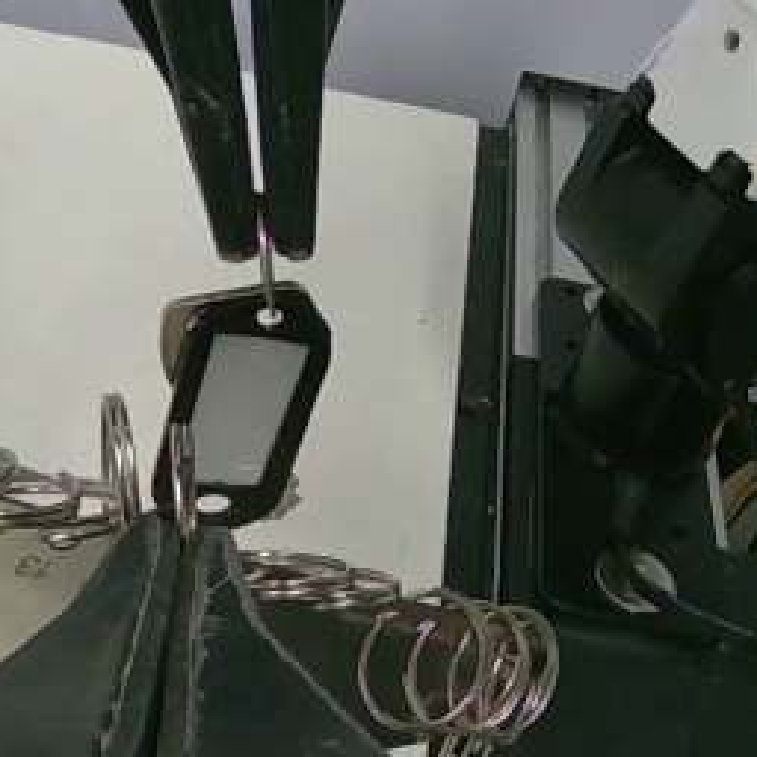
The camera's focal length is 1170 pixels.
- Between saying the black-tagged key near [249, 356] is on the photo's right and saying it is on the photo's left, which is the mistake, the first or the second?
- the first
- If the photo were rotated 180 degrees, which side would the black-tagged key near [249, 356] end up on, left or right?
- right
